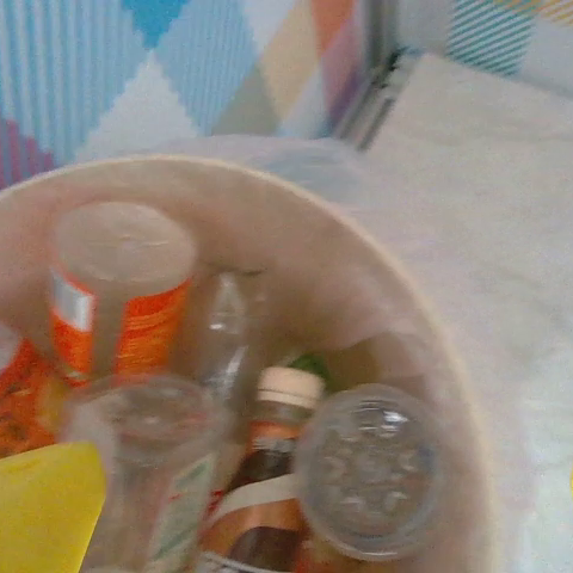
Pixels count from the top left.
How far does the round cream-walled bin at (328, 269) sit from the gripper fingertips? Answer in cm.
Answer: 13.0
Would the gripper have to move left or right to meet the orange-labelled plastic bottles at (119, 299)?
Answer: left
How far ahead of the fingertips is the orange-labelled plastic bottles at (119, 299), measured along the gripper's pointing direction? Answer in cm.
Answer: 9.7
